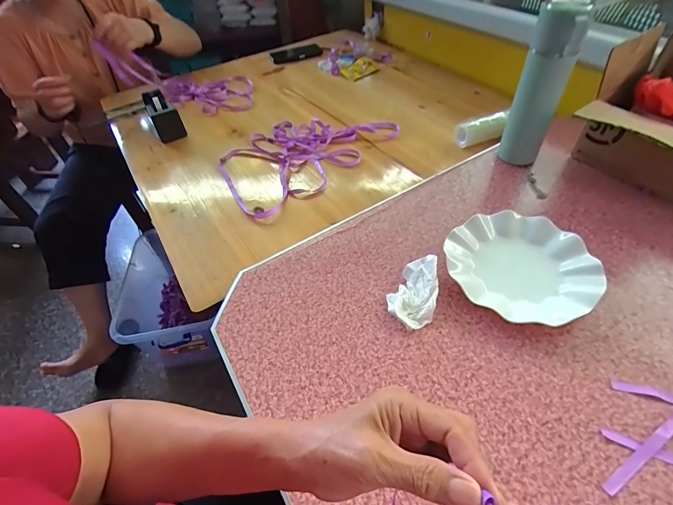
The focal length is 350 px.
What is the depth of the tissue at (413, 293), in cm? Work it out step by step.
Endpoints: (415, 260), (415, 329)
Physical size ≈ 9.1 cm
Apparent size = 329 - 260 = 69 px
Depth = focal length * physical size / apparent size = 350 * 9.1 / 69 = 46.2 cm
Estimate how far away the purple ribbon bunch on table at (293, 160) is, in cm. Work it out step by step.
Endpoints: (236, 203), (396, 124)
Physical size ≈ 38.8 cm
Apparent size = sqrt((396 - 236)^2 + (203 - 124)^2) = 178 px
Depth = focal length * physical size / apparent size = 350 * 38.8 / 178 = 76.3 cm
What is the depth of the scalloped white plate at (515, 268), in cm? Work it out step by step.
Endpoints: (451, 231), (596, 305)
Physical size ≈ 22.1 cm
Apparent size = sqrt((596 - 451)^2 + (305 - 231)^2) = 163 px
Depth = focal length * physical size / apparent size = 350 * 22.1 / 163 = 47.5 cm
